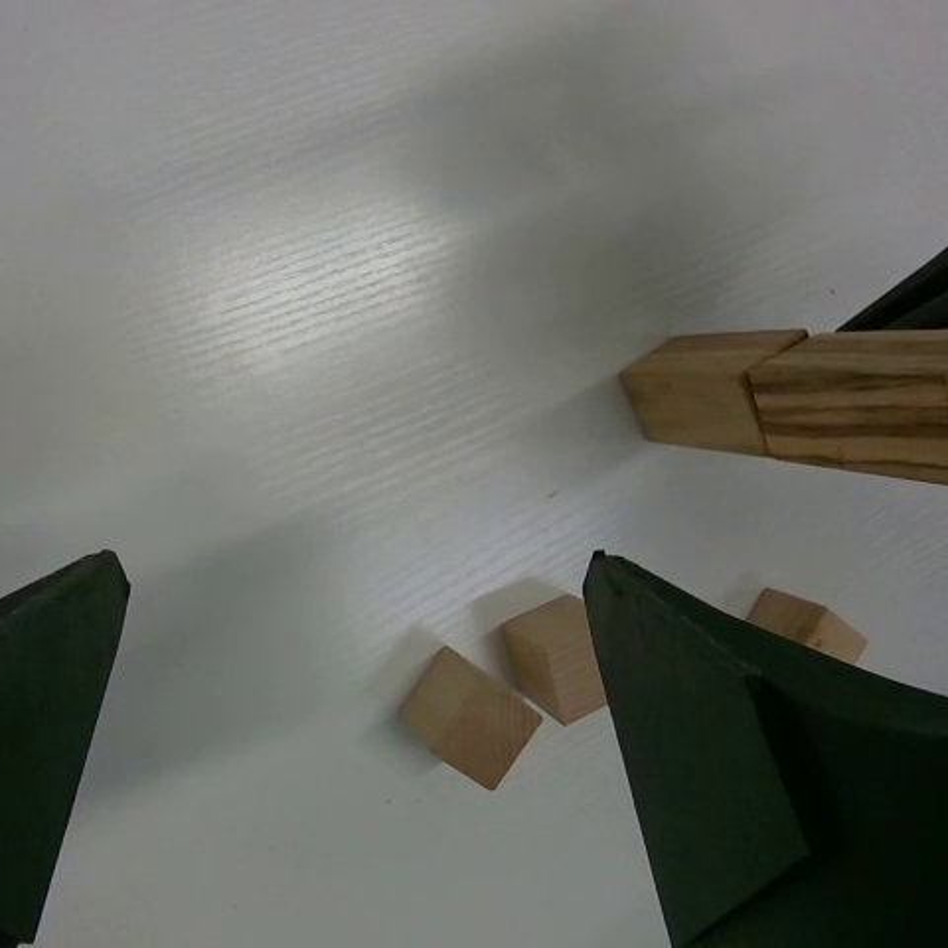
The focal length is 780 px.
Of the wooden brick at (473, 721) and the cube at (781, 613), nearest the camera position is the wooden brick.
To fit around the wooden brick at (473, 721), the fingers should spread 3.9 cm.
